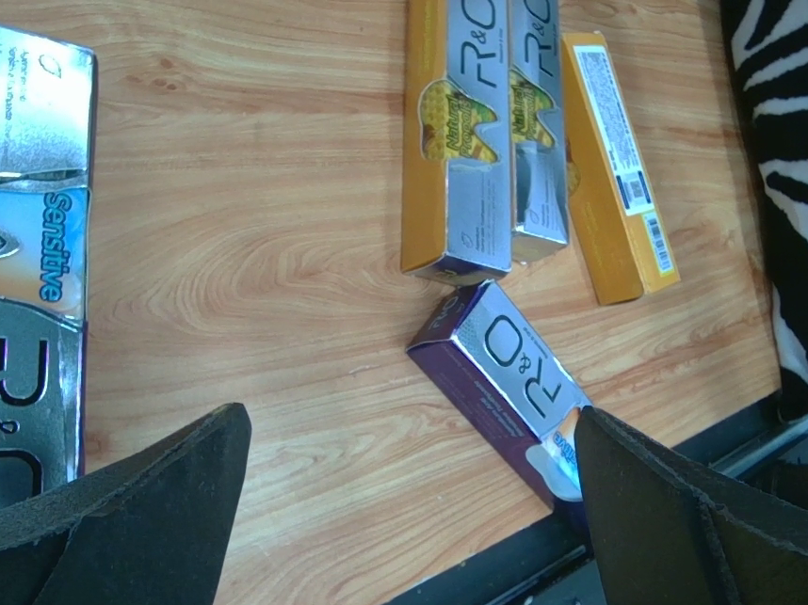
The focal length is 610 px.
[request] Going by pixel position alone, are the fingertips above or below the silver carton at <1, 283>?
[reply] In the frame, the fingertips are below the silver carton at <1, 283>.
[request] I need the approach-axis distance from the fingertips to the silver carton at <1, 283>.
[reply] Something like 0.062 metres.
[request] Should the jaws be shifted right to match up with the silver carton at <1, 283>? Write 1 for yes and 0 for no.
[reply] 0
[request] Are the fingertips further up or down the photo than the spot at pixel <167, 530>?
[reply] The fingertips are further up in the photo.
